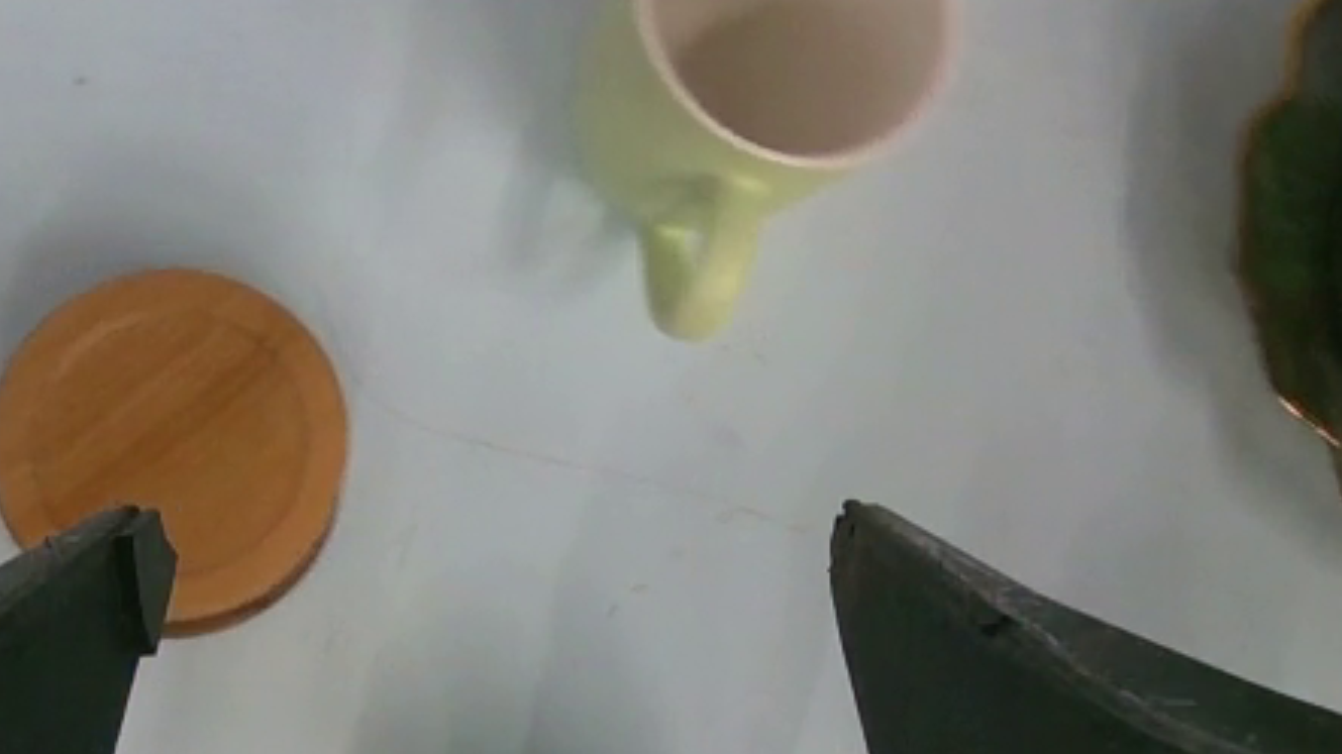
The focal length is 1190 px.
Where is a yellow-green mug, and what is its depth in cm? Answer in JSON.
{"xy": [777, 28], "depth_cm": 33.5}
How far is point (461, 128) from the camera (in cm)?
36.3
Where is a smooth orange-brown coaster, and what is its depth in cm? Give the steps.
Pixel: (171, 392)
Opposite edges: (21, 348), (326, 529)
Apparent size = √((326 − 21)² + (529 − 348)²) = 355 px
Actual size ≈ 9.0 cm
Depth = focal length × actual size ÷ apparent size = 1190 × 9.0 ÷ 355 = 30.2 cm
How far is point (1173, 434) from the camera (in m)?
0.398
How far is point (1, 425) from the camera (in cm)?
29.6
